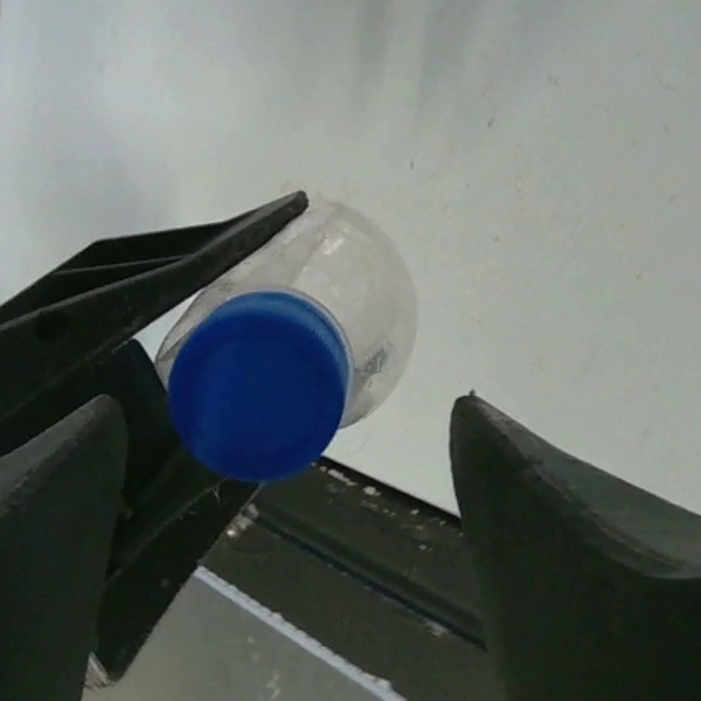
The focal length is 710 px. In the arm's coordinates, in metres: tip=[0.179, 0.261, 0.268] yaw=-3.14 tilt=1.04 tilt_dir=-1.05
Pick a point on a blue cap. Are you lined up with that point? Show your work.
Blue cap: at (261, 370)
Going straight down, the gripper lands at: (632, 346)
Offset right in the picture ≈ 0.021 m, ignoring height (the point only appears left of the landing spot because of the viewpoint)
Offset up in the picture ≈ 0.013 m, ignoring height (the point only appears below the landing spot because of the viewpoint)
Picture right, in the arm's axes = (cos(yaw), sin(yaw)) = (cos(-3.14), sin(-3.14)) = (-1.000, -0.002)
Picture up, in the arm's axes = (-sin(yaw), cos(yaw)) = (0.002, -1.000)
Move = offset right * picture right + offset up * picture up = 0.021 * (-1.000, -0.002) + 0.013 * (0.002, -1.000) = (-0.021, -0.013) m
New position = tip + move = (0.179, 0.261) + (-0.021, -0.013) = (0.158, 0.248) m
Distance to move = sqrt((-0.021)^2 + (-0.013)^2) = 0.025 m
Lined up (within 0.02 m)? 0.025 >= 0.02, so no
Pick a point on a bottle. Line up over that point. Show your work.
Bottle: at (291, 340)
Going straight down, the gripper lands at: (632, 346)
Offset right in the picture ≈ 0.026 m, ignoring height (the point only appears left of the landing spot because of the viewpoint)
Offset up in the picture ≈ 0.017 m
Picture right, in the arm's axes = (cos(yaw), sin(yaw)) = (cos(-3.14), sin(-3.14)) = (-1.000, -0.002)
Picture up, in the arm's axes = (-sin(yaw), cos(yaw)) = (0.002, -1.000)
Move = offset right * picture right + offset up * picture up = 0.026 * (-1.000, -0.002) + 0.017 * (0.002, -1.000) = (-0.026, -0.017) m
New position = tip + move = (0.179, 0.261) + (-0.026, -0.017) = (0.153, 0.244) m
Distance to move = sqrt((-0.026)^2 + (-0.017)^2) = 0.031 m
Lined up before the move (within 0.02 m)? 0.031 >= 0.02, so no
